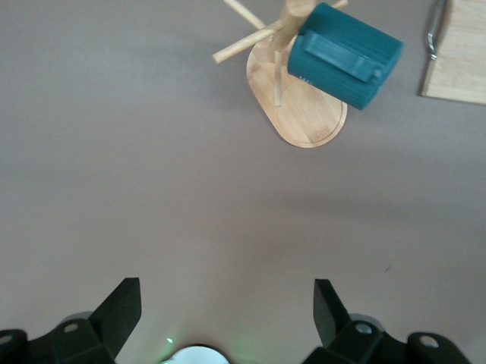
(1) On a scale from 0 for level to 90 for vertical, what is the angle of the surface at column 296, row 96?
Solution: Roughly 1°.
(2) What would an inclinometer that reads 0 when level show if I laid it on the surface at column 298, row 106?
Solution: Roughly 0°.
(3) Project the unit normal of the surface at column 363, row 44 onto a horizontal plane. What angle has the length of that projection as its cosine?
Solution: Roughly 62°.
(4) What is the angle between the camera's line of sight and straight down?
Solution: Roughly 15°.
